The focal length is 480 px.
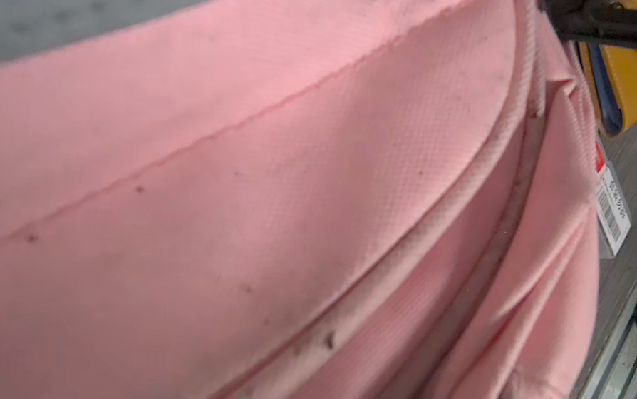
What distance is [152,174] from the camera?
2.68 inches

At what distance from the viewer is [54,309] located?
6.4 cm

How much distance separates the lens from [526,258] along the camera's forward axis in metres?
0.08

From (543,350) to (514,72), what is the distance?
0.167 ft

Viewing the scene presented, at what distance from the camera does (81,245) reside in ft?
0.21

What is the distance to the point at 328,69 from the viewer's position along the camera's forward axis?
0.253 feet

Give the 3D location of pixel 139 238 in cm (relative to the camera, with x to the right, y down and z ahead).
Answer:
(-2.1, 0.5, 6.6)

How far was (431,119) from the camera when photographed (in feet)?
0.26

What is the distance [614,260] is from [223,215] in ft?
1.09

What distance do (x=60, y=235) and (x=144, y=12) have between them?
26mm

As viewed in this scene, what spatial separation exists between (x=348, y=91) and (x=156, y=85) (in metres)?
0.03

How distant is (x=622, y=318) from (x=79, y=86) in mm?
367

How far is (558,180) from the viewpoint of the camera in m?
0.09

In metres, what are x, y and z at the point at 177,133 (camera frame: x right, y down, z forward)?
(-0.017, -0.008, 0.068)

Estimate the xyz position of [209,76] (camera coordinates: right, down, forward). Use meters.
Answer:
(-0.013, -0.014, 0.066)

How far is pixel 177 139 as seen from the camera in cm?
6.8

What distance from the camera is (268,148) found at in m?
0.07
